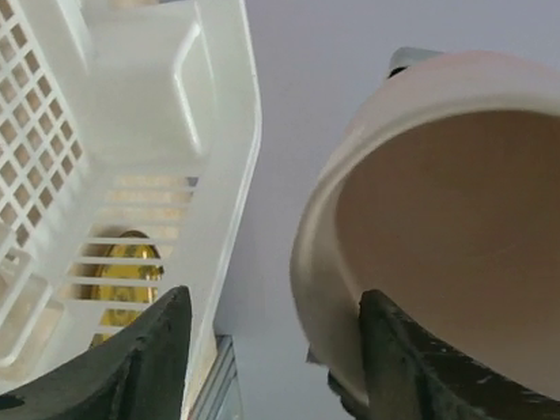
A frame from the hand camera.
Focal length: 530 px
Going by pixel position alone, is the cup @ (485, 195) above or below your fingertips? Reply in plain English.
The cup @ (485, 195) appears above the fingertips in the picture.
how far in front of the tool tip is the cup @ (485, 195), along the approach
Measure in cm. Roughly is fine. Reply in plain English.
Moving straight along its axis, the tool tip reaches the level of the cup @ (485, 195) after 4 centimeters.
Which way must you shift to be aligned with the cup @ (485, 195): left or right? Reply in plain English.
Relative to my fingers, the cup @ (485, 195) is on my right.
